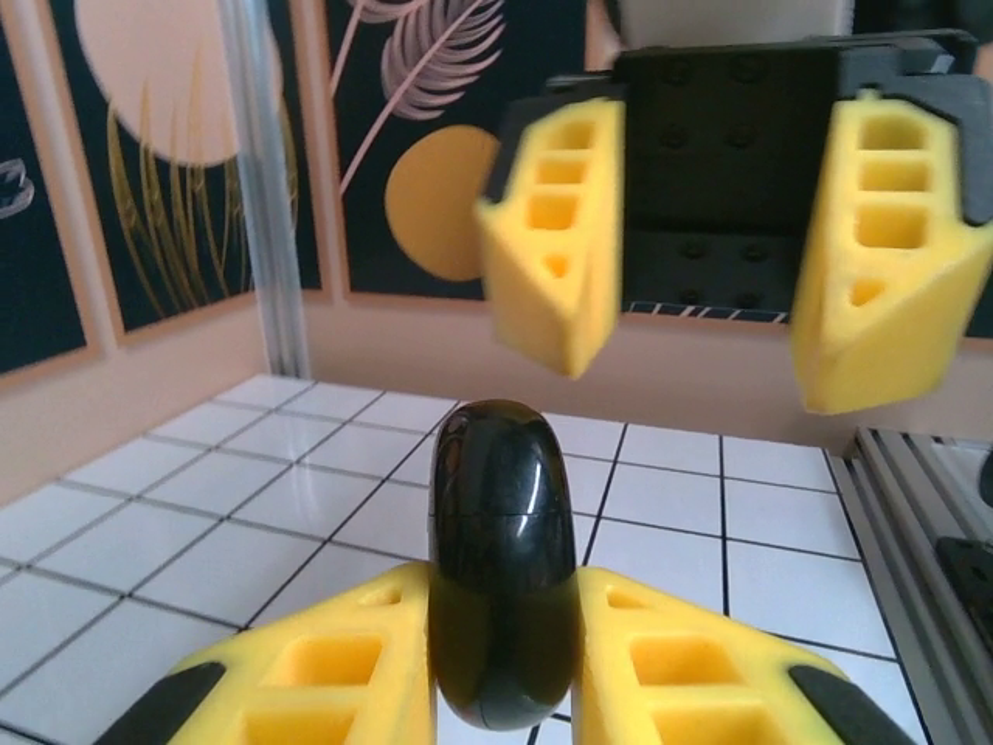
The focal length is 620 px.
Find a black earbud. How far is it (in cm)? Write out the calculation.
Pixel: (505, 598)
Opposite edges: (433, 564), (574, 564)
Size in the image = 574 − 433 = 141 px
Physical size ≈ 1.8 cm
Depth = focal length × physical size / size in the image = 620 × 1.8 / 141 = 7.9 cm
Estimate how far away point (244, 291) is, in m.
0.81
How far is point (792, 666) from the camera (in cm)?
6.2
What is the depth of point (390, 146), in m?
0.74
